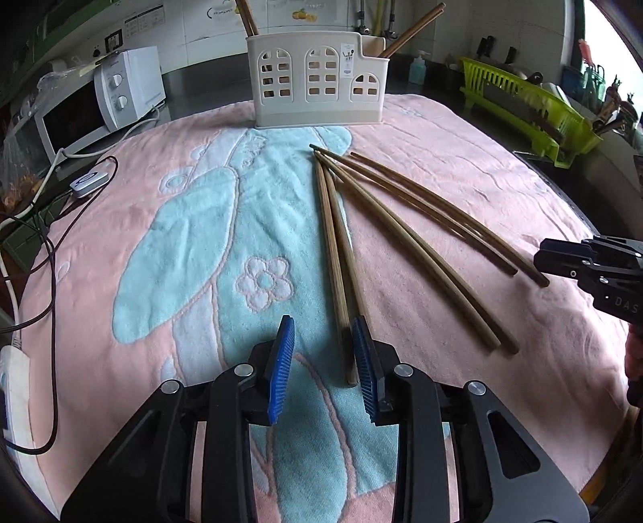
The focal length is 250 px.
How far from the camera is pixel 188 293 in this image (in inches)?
5.71

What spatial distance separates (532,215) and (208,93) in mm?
928

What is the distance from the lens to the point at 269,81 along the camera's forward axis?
264mm

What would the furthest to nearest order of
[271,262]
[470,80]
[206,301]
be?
[470,80], [271,262], [206,301]

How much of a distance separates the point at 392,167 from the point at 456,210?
0.084 metres

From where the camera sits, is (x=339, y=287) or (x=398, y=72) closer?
(x=339, y=287)

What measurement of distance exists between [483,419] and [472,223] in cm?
18.2

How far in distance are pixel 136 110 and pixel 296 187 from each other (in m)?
0.678

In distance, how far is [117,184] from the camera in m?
0.240

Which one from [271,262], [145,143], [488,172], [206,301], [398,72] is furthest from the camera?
[398,72]

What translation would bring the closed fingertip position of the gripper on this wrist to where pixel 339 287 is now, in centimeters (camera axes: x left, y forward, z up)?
(-0.9, 1.7, 1.9)

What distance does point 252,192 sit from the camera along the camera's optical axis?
21.1cm

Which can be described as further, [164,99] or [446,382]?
[164,99]

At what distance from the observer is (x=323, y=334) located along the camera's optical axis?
0.133 m

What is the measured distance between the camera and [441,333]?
0.131m

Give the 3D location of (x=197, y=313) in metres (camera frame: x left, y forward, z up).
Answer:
(0.079, 0.137, -0.033)

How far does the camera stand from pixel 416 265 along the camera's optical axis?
163mm

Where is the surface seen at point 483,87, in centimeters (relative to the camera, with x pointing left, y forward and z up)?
(-47.8, 48.8, 51.9)

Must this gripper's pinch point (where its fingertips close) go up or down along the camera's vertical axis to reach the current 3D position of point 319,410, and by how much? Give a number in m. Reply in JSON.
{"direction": "down", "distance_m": 0.039}

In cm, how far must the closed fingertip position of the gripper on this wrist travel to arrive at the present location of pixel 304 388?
3.6

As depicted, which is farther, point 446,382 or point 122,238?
point 122,238

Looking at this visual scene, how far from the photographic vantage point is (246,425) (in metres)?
0.056

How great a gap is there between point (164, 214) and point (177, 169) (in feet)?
0.299

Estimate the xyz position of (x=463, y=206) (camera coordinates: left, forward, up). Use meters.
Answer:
(-0.133, 0.208, 0.052)

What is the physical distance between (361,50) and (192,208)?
11.38 inches

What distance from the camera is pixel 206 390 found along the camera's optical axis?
0.222 feet

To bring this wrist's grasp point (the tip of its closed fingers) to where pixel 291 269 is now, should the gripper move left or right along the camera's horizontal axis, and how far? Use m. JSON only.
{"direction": "left", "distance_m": 0.021}
